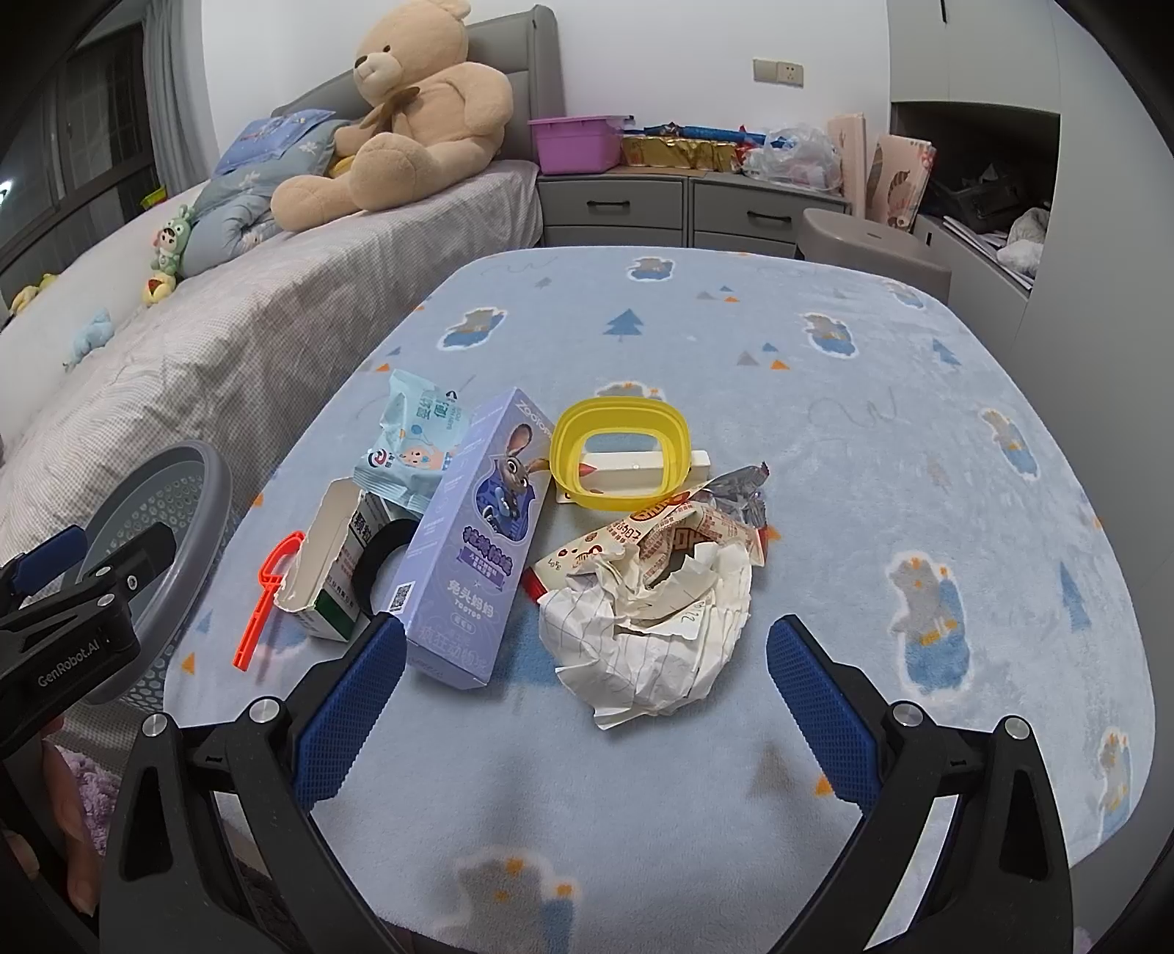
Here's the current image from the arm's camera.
I want to know how far the grey stool near 841,240 is from the light-blue packet near 422,428. I need it in m. Just the number.
Answer:
0.707
I want to know how far the purple tub near 572,144 is from the purple carton near 462,564. I need it in m. Just the number.
Answer:
1.346
Would you say the light-blue packet or the purple carton is farther from the camera?
Answer:
light-blue packet
Depth of the purple tub from the viewer, in m? Just the number.
Answer:
1.028
Does the width of the purple carton exceed 0.02 meters?
Answer:
Yes
At what distance from the camera does the grey stool appear, in m? Just the number.
Answer:
0.564
